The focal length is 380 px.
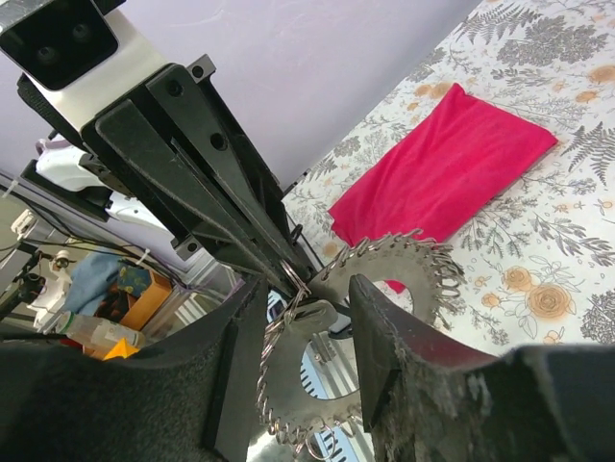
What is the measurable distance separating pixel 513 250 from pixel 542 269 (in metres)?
0.040

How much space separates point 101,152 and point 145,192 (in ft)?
0.097

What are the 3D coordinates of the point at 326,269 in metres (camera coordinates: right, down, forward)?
(0.007, 0.017, 0.181)

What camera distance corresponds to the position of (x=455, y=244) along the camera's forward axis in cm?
49.7

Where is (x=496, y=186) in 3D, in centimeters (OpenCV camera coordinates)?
(24.1, -6.4, 48.6)

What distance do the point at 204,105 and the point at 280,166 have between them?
656mm

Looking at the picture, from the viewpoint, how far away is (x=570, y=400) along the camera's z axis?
0.102ft

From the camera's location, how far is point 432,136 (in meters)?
0.601

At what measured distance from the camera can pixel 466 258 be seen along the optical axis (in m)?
0.477

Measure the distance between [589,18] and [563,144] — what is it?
23.4cm

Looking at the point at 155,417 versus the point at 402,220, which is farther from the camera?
the point at 402,220

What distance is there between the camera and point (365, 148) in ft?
2.346

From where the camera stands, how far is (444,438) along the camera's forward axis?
53mm

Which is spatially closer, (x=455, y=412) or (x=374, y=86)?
(x=455, y=412)

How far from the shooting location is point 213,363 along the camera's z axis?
0.074 meters

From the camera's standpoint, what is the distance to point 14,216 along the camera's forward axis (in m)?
1.707

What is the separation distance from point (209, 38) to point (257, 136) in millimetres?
199

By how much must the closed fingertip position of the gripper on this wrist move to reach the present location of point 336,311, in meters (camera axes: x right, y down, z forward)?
(0.013, 0.019, 0.035)

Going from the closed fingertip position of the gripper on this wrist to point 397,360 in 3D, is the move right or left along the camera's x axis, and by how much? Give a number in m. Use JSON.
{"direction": "right", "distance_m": 0.017}

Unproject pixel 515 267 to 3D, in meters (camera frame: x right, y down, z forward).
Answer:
(0.238, 0.037, 0.434)

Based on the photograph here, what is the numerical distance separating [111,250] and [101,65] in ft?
2.243

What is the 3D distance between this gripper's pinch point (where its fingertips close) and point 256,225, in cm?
4.7

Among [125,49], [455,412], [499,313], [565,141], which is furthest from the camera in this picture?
[565,141]

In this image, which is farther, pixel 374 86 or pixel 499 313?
pixel 374 86

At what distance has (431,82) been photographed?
0.694 meters

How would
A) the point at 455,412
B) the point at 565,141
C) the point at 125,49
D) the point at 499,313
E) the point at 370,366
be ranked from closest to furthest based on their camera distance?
the point at 455,412 < the point at 370,366 < the point at 125,49 < the point at 499,313 < the point at 565,141

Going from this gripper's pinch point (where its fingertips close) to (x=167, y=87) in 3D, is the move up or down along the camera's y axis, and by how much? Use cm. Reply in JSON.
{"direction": "up", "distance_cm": 9.0}
